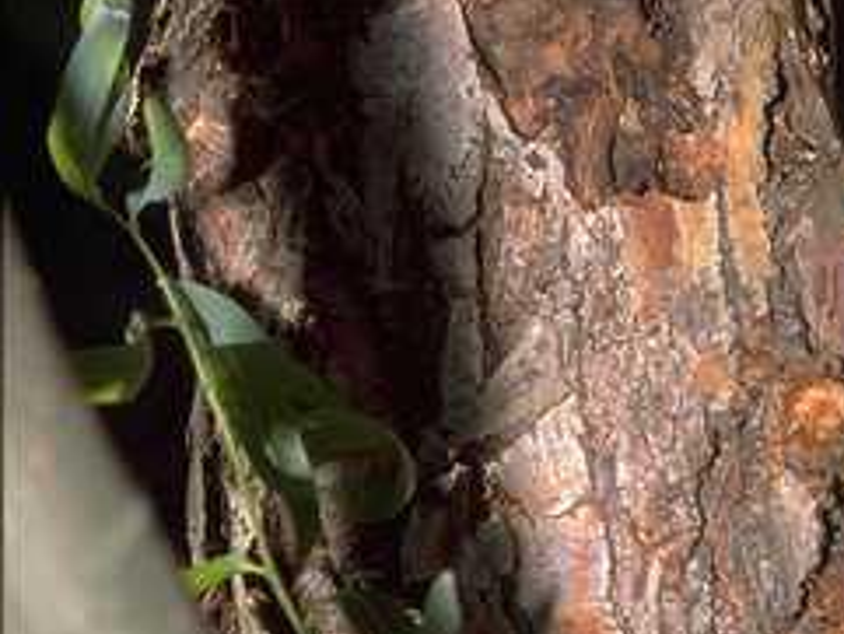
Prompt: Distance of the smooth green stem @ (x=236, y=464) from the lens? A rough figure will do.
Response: Estimated at 88 cm.

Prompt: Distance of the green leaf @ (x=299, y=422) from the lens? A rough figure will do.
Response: Estimated at 87 cm.

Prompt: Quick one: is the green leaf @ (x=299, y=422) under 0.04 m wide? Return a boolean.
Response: True

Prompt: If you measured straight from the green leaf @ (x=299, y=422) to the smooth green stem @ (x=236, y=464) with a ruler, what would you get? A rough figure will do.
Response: Close to 2 cm.

